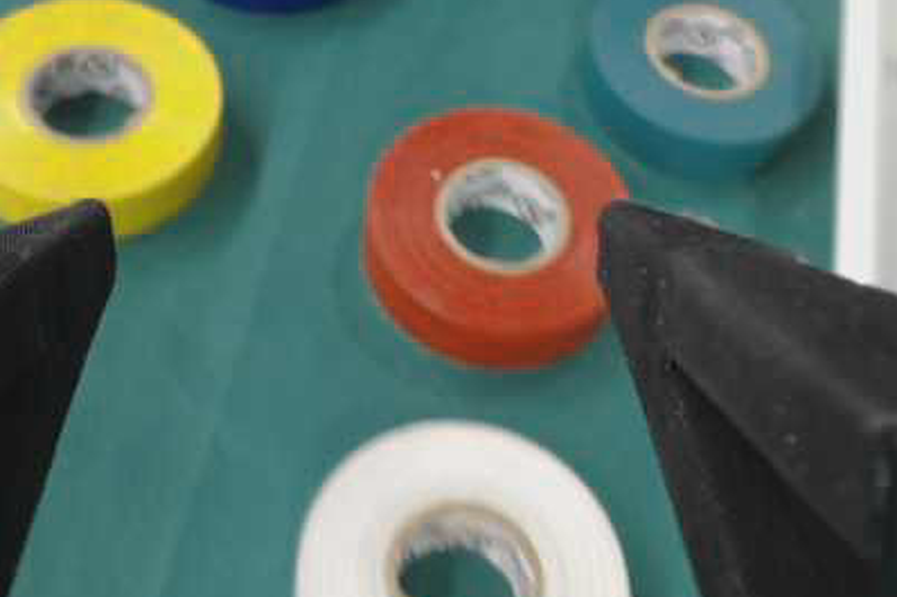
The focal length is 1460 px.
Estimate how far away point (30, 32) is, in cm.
40.5
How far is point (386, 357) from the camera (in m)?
0.373
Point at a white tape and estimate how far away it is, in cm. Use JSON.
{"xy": [427, 487], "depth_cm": 33.2}
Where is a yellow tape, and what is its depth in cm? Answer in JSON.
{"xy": [50, 50], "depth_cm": 40.2}
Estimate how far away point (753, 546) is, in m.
0.121
